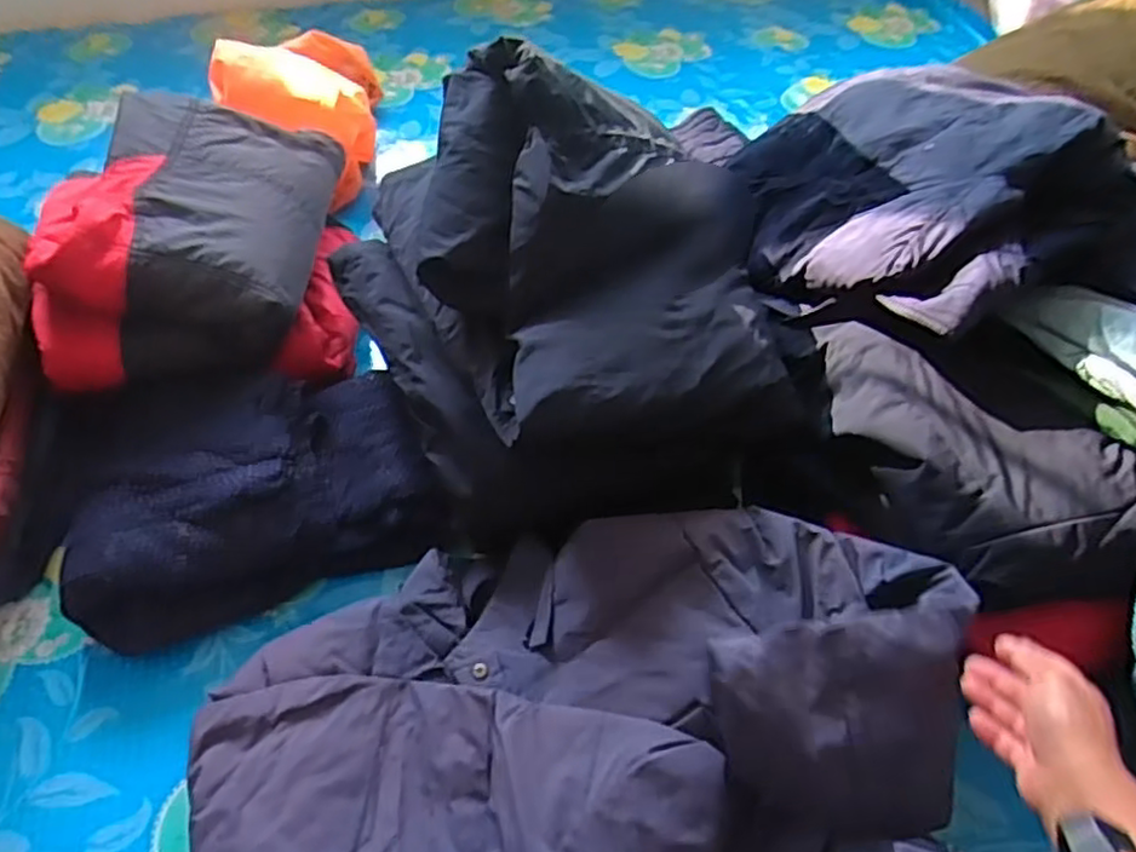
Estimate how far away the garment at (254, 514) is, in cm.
81.0
